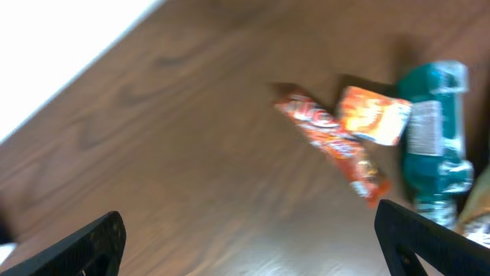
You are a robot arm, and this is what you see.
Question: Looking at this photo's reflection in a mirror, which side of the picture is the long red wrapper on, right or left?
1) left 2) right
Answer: 1

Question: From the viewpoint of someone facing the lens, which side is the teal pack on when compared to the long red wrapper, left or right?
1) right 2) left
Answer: 2

